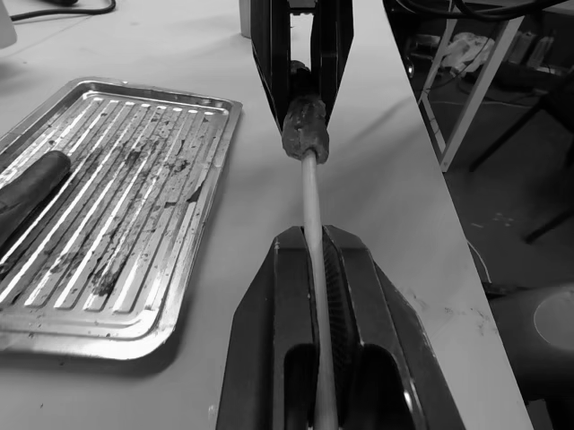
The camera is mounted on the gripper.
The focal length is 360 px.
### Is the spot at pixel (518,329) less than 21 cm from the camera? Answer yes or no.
no

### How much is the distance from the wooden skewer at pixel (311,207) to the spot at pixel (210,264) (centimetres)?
roughly 8.9 cm

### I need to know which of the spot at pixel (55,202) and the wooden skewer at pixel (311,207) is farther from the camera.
the spot at pixel (55,202)

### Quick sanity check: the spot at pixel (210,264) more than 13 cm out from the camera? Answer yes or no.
yes

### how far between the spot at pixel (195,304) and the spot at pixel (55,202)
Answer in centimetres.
roughly 10.7 cm

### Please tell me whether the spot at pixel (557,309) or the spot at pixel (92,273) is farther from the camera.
the spot at pixel (557,309)

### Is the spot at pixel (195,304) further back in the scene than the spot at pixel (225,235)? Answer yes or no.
no

